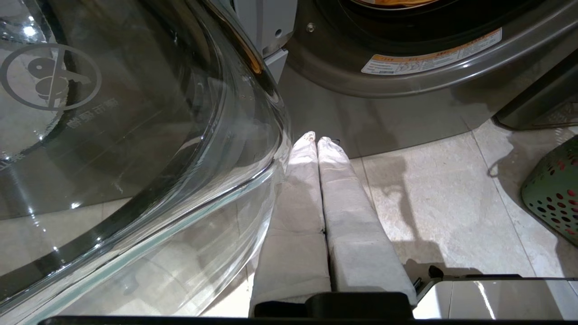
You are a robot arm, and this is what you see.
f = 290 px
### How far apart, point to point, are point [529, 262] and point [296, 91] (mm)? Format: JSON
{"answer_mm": 676}

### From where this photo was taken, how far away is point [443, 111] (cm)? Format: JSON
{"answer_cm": 61.2}

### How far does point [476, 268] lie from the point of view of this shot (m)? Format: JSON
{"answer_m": 0.665}

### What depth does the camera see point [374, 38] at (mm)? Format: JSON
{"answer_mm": 411}

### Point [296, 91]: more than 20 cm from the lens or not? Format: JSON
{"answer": true}

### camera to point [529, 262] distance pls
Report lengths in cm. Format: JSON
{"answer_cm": 66.8}

